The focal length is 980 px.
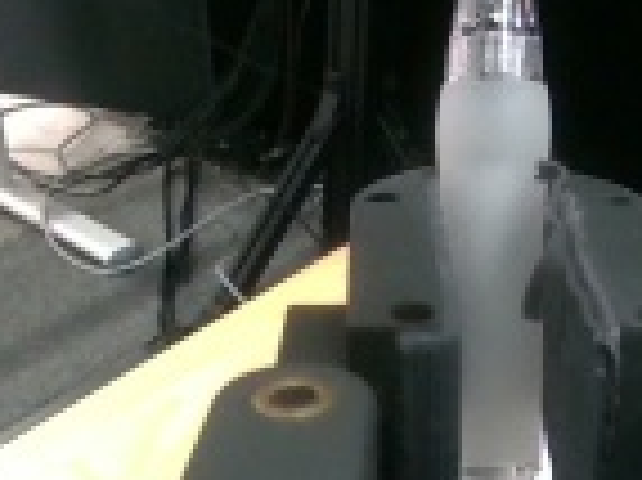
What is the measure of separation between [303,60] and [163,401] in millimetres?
1313

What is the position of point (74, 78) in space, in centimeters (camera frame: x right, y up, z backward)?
(-47.6, 31.0, -201.3)

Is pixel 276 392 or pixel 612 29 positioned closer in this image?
pixel 276 392

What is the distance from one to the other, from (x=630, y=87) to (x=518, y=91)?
4.007 ft

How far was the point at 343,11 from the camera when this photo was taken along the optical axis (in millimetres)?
1446

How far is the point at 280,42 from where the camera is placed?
1.759 meters

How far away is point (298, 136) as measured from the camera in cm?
187.6

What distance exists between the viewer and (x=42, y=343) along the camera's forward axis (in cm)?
157.2

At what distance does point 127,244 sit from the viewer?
5.817 ft

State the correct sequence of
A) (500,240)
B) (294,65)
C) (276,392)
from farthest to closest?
(294,65), (500,240), (276,392)

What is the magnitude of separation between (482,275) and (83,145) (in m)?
2.183

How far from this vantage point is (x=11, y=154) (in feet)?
7.038

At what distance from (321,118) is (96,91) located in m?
0.614

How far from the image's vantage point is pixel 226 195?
2030 mm

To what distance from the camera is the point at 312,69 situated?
172.5 centimetres

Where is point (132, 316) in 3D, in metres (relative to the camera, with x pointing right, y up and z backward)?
(-0.306, -0.129, -1.642)

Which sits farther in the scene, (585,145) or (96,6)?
(96,6)
